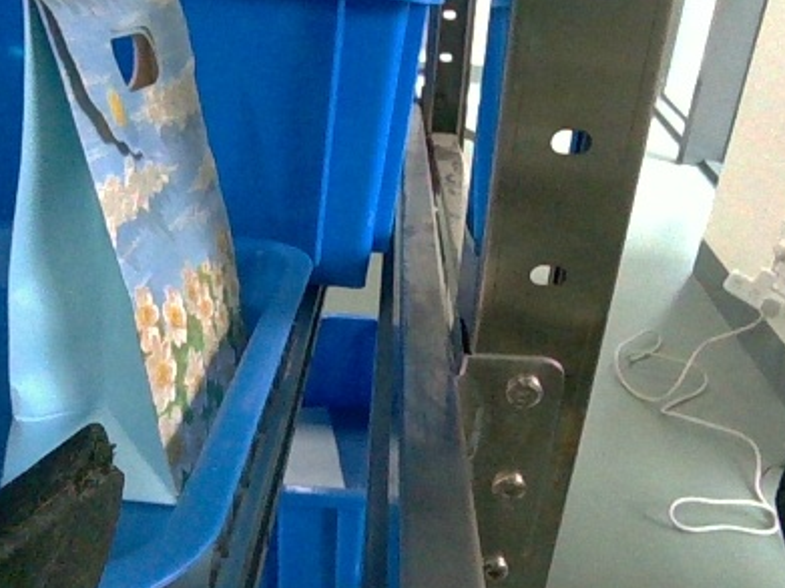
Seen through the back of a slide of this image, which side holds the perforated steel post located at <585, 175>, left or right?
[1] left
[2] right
1
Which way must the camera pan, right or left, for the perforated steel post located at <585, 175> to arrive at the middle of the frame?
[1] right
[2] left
1
